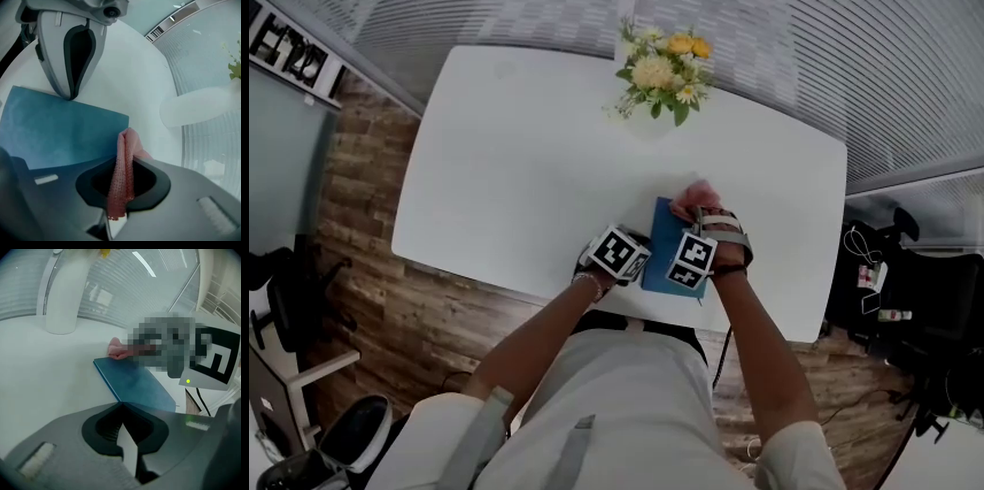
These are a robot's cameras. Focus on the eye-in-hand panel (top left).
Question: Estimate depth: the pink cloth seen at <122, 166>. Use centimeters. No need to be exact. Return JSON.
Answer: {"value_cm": 8}

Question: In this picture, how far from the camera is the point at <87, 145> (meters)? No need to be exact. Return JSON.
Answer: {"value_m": 0.10}

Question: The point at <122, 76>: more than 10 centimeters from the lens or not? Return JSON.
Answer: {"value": true}

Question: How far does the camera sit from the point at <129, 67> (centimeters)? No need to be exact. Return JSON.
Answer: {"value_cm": 19}

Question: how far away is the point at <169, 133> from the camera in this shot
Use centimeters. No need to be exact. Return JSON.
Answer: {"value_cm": 24}

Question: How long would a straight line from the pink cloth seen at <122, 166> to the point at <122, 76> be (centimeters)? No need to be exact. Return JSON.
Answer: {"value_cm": 19}

